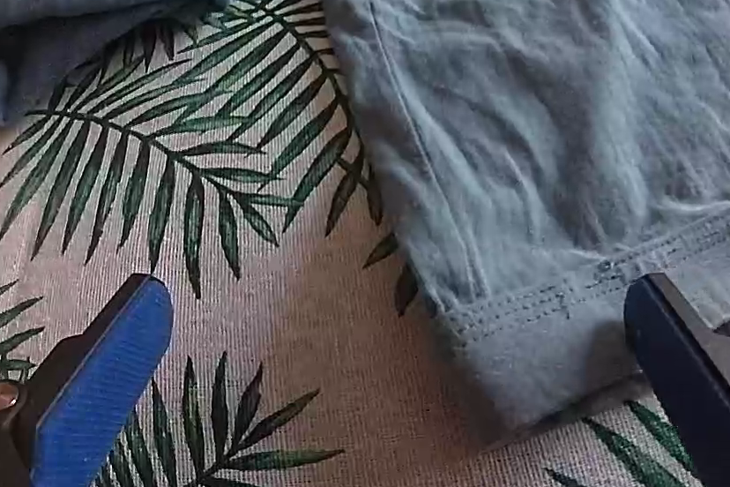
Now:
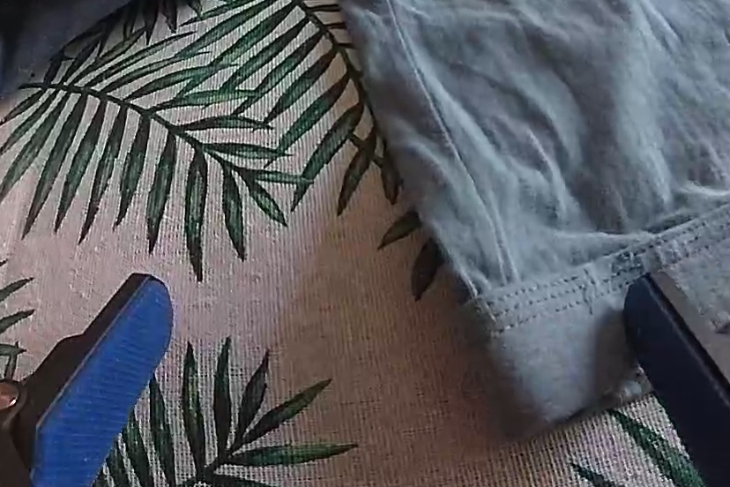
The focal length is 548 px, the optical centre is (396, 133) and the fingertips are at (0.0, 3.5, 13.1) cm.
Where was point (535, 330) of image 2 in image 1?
[502, 342]
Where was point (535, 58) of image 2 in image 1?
[516, 81]
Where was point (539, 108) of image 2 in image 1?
[517, 131]
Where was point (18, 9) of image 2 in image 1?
[20, 40]
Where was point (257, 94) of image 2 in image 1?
[251, 120]
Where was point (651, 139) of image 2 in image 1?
[628, 156]
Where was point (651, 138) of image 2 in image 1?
[628, 155]
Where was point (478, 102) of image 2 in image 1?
[459, 125]
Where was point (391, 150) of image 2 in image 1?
[376, 173]
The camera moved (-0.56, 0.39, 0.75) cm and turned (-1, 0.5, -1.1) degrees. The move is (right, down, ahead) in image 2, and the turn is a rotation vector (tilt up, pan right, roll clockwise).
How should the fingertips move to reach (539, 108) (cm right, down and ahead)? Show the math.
Match in image 1: (517, 131)
Lens distortion: small
Without the rotation = (517, 131) rotated by (1, -0.5, 1.1) degrees = (512, 124)
Disparity in x = 512 − 539 = -27 px
Pixels from centre = 512 − 396 = 116 px
Depth = (focal length × move right − pixels from centre × move ahead) / disparity = (548 × (-0.56) − 116 × 0.75) / (-27) = (-306.88 − 87) / (-27) = -393.88 / (-27) = 14.6 cm
Right of the camera = (x − centre x) × depth / focal length = (539 − 396) × 14.6 / 548 = 3.8 cm
Down from the camera = (y − centre y) × depth / focal length = (108 − 133) × 14.6 / 548 = -0.7 cm
Offset = (right, down, depth) − fingertips = (3.8, -0.7, 14.6) − (0.0, 3.5, 13.1) = (3.8, -4.2, 1.5) cm
Between the fingers? no
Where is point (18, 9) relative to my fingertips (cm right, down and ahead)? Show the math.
Match in image 1: (20, 40)
Lens distortion: too large to triangulate
Estimated depth ≈ 15.3 cm
Right of the camera ≈ -13.1 cm
Down from the camera ≈ -4.3 cm
Offset = (right, down, depth) − fingertips = (-13.1, -4.3, 15.3) − (0.0, 3.5, 13.1) = (-13.1, -7.8, 2.2) cm
Between the fingers? no
